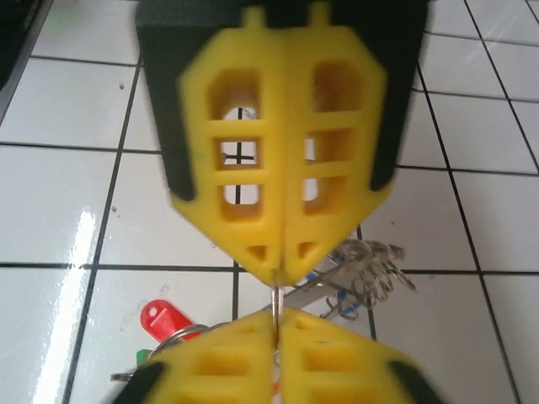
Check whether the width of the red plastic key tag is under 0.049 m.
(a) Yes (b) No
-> a
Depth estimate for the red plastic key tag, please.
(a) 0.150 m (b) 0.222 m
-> b
